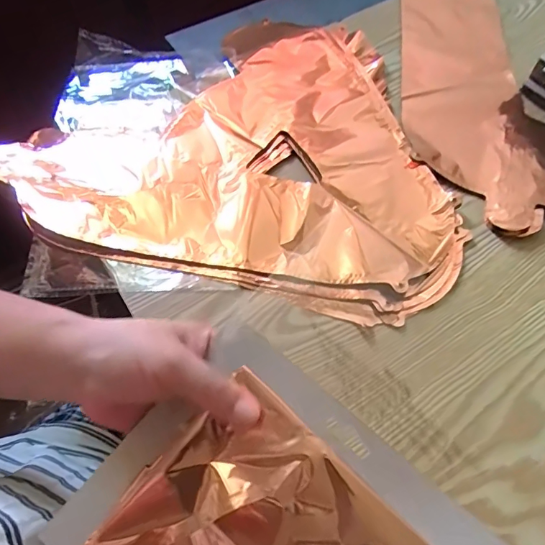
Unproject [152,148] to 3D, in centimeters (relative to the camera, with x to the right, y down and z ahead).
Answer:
(-12.7, -13.0, 46.3)

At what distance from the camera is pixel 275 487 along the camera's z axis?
232mm

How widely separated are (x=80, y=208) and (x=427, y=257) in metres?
0.313

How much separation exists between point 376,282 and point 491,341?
0.347ft

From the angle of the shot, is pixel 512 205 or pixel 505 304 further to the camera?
pixel 512 205

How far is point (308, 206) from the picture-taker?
426 millimetres

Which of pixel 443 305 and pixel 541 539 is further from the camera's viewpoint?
pixel 443 305

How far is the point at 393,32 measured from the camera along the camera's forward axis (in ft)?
1.883

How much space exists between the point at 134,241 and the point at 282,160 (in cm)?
17.1

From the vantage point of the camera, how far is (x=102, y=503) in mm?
242

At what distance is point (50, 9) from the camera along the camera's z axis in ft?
2.710

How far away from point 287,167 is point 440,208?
5.97 inches

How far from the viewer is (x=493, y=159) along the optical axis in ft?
1.552

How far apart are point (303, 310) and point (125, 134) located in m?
0.263

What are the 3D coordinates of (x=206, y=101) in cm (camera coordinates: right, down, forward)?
(-7.1, -18.4, 47.8)

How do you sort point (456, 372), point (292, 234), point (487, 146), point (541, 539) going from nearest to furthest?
point (541, 539) < point (456, 372) < point (292, 234) < point (487, 146)

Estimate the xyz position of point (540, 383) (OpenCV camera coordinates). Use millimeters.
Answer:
(213, 89, 362)

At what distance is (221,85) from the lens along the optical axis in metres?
0.487

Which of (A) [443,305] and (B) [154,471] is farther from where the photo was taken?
(A) [443,305]

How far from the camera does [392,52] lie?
554 mm

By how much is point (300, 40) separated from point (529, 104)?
27.8 cm

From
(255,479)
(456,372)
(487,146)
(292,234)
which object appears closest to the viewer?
(255,479)

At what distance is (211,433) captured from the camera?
245 millimetres
